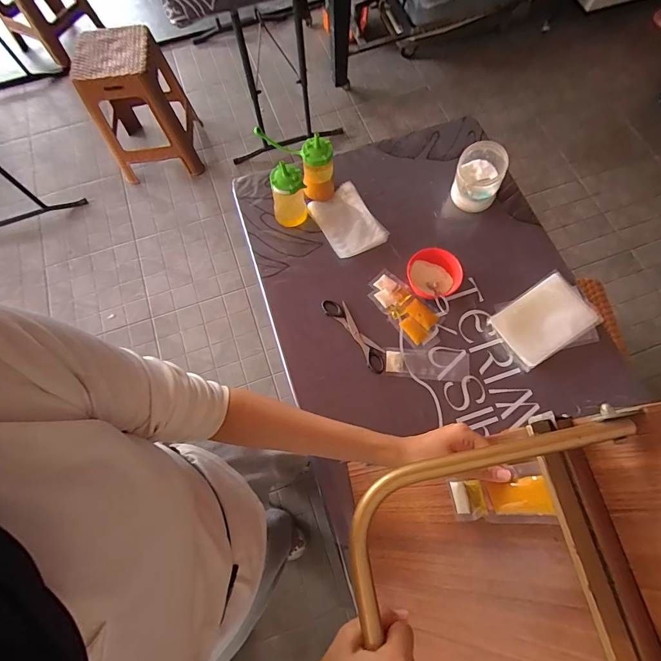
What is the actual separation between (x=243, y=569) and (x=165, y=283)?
4.516 ft

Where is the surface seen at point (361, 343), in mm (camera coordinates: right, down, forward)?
(59, 24, 699)

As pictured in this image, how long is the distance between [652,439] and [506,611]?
9.47 inches

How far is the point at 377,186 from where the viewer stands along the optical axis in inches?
32.92

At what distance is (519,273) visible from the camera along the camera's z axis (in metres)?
0.740

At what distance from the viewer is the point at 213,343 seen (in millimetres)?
1475

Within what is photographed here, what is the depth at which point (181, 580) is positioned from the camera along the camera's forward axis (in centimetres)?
27.7

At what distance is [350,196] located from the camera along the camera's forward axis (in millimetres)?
790

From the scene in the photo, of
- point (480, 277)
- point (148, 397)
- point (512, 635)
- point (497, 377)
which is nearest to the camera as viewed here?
point (148, 397)

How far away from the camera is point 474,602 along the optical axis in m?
0.423

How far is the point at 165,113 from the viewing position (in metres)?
1.524

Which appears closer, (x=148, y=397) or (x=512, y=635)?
(x=148, y=397)

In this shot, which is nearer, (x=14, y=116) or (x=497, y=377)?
(x=497, y=377)

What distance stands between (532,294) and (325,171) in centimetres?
46.7

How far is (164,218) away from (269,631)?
164.7cm

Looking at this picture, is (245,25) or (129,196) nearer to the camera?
(129,196)

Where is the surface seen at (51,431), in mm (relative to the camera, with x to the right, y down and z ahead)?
(-150, 54, 199)

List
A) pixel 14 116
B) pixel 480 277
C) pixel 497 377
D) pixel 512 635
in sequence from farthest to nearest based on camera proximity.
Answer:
1. pixel 14 116
2. pixel 480 277
3. pixel 497 377
4. pixel 512 635

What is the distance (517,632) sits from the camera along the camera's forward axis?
386 mm

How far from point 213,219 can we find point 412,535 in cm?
152.1

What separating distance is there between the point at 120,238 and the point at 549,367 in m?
1.721

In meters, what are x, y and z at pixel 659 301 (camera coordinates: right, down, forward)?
(1.315, -0.117, 1.480)

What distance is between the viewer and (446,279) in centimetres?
71.9
